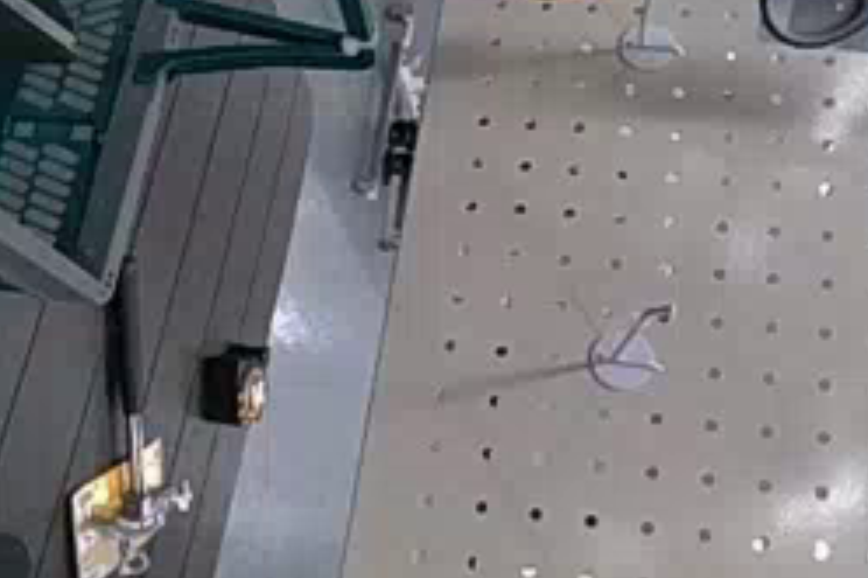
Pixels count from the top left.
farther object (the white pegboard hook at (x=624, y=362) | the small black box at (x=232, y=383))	small black box
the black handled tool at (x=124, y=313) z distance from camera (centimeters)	63.6
